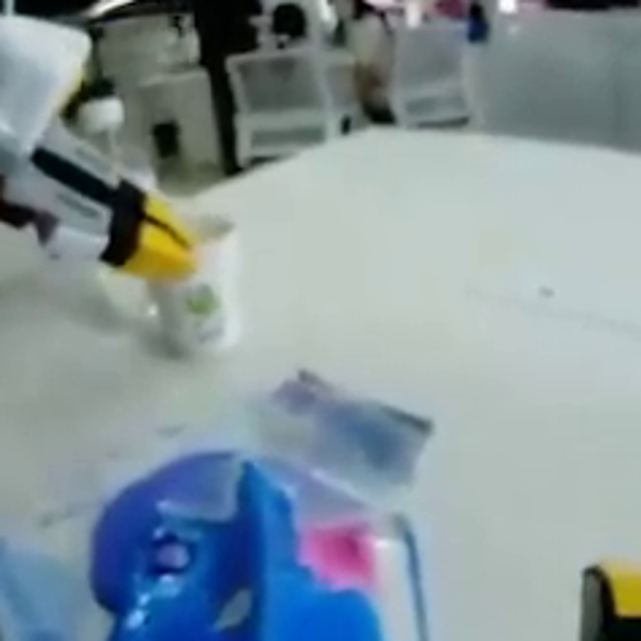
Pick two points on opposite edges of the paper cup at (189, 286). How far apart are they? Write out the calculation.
True size ~ 5.6 cm
Edge pixels: (152, 288), (236, 285)
Size in pixels = sqrt((236 - 152)**2 + (288 - 285)**2) = 84 px
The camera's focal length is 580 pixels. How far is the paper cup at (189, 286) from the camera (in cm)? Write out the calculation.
Distance = focal length * true size / size in pixels = 580 * 5.6 / 84 = 38.7 cm
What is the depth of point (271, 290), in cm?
47.8
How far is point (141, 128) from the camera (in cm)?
476.0
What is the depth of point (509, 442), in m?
0.269
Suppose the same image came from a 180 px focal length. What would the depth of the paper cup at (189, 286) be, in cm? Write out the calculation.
Distance = focal length * true size / size in pixels = 180 * 5.6 / 84 = 12.0 cm
